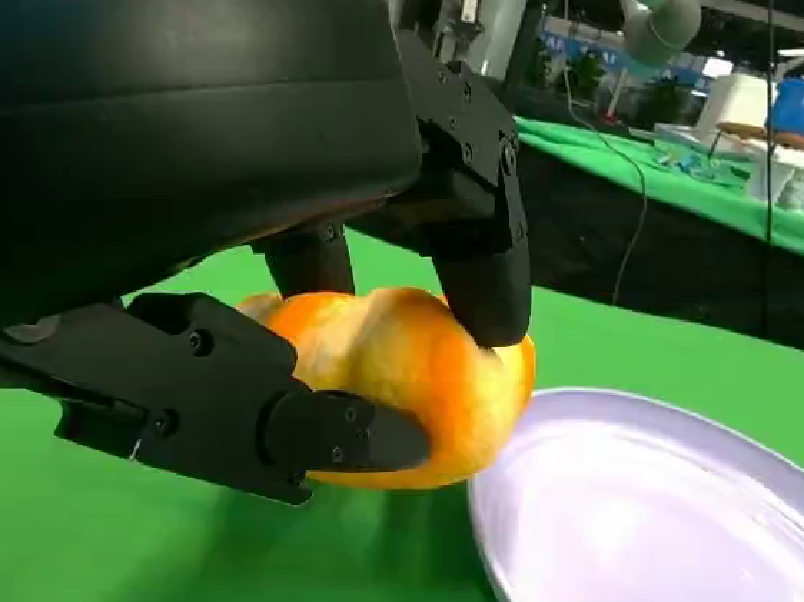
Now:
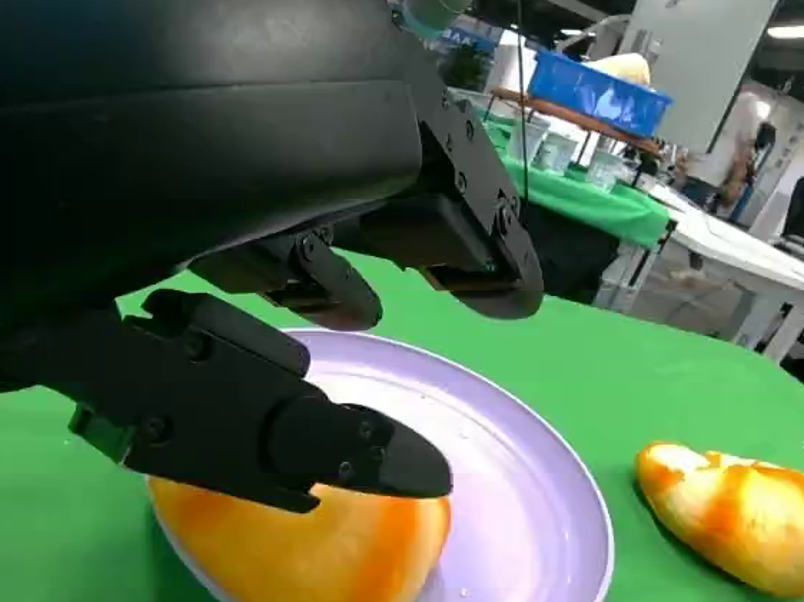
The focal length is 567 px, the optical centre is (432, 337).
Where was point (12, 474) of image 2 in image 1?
[347, 522]
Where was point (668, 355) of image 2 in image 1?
out of view
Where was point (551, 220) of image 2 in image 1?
[797, 266]
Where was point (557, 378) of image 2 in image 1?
out of view
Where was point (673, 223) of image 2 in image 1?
out of view
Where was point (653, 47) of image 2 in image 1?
out of view
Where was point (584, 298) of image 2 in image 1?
out of view
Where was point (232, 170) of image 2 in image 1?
on the gripper
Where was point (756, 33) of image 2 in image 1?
out of view
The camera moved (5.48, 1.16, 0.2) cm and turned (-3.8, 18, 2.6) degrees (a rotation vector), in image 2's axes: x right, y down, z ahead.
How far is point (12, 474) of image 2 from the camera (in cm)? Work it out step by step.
Match in image 1: (347, 522)
Lens distortion: too large to triangulate
Estimated depth: about 20.0 cm
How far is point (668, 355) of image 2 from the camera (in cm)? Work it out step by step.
Match in image 1: out of view, so can't triangulate
Estimated depth: about 57.7 cm
